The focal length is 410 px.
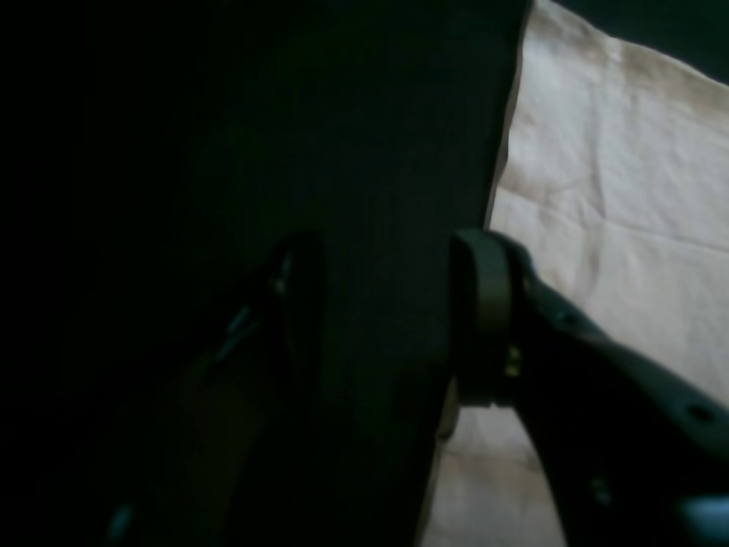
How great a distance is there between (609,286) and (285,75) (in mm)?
206

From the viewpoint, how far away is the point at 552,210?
21.9cm

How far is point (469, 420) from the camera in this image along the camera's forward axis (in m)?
0.196

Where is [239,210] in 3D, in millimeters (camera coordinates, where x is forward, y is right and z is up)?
(206, -60, 30)

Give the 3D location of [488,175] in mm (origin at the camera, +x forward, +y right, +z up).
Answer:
(220, 67, 53)

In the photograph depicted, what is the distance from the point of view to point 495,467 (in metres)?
0.192

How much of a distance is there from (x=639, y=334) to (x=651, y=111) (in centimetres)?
13.7

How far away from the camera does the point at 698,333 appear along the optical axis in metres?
0.214

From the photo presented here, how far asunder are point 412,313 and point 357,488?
0.085m

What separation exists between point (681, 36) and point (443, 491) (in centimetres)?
31.4

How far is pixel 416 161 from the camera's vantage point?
21.8 cm

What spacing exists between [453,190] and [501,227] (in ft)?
0.106

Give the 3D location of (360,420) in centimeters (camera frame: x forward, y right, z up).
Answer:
(19.3, -0.2, -6.9)

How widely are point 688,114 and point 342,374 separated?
260mm

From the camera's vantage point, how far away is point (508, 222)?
0.707 feet

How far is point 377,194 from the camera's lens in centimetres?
21.3

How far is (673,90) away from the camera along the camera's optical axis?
0.242m

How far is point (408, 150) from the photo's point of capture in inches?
8.62
